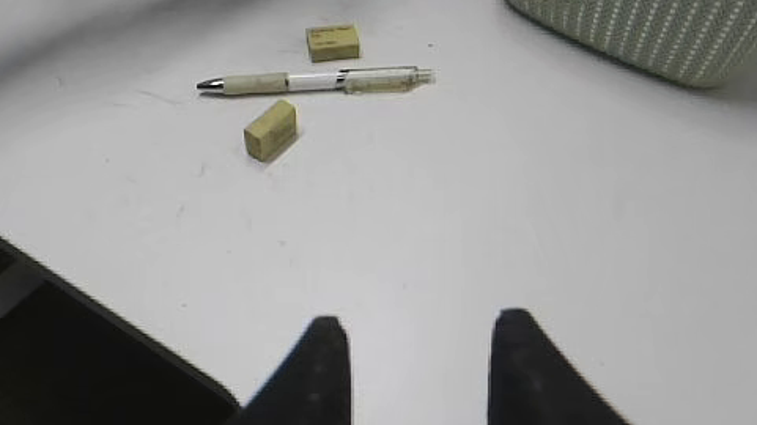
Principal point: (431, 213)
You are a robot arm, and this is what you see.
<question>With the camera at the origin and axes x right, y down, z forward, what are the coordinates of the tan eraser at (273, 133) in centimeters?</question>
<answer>-9.0, -4.5, 43.5</answer>
